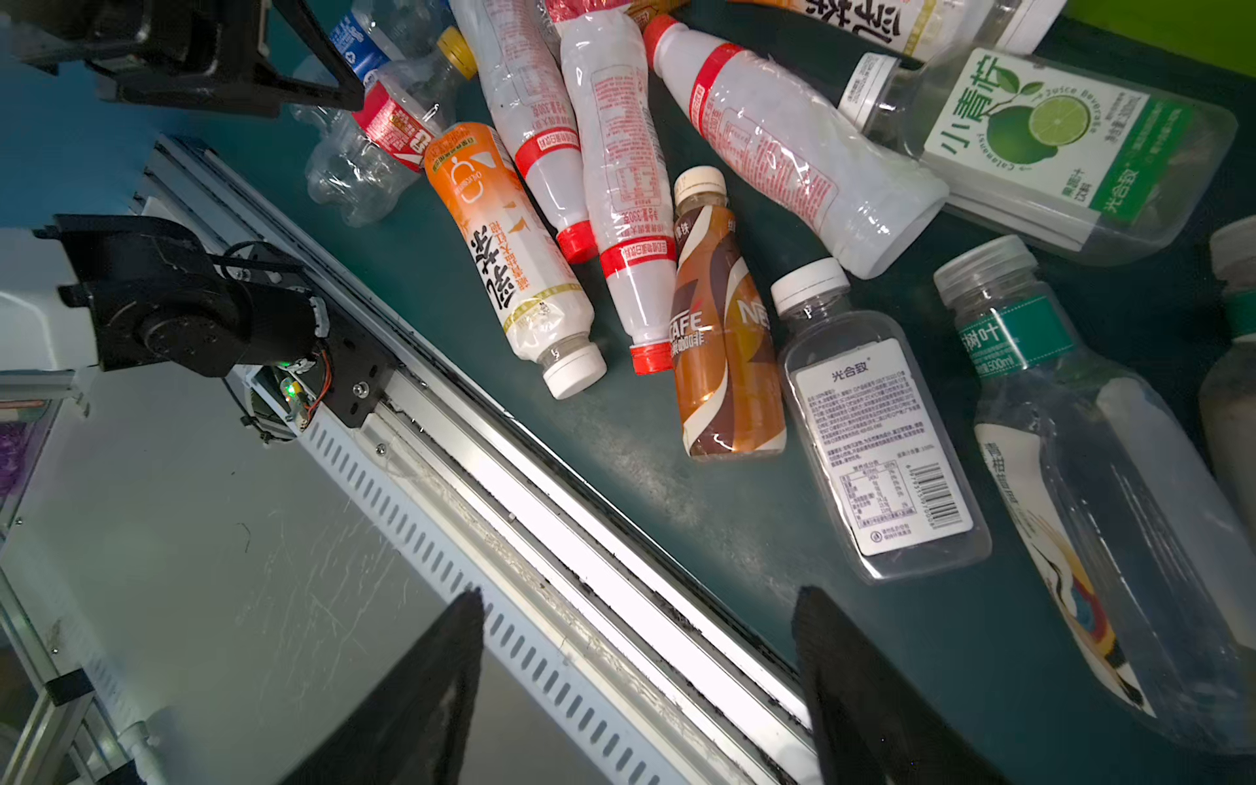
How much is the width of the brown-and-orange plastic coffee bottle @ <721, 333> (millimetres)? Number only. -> 52
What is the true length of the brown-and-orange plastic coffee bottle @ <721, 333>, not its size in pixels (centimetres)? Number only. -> 16.4
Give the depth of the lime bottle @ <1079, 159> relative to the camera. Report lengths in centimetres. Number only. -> 20.3
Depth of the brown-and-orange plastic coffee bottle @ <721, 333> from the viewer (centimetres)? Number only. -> 23.7
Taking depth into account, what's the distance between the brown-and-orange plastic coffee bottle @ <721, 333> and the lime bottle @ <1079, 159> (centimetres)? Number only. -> 17.8
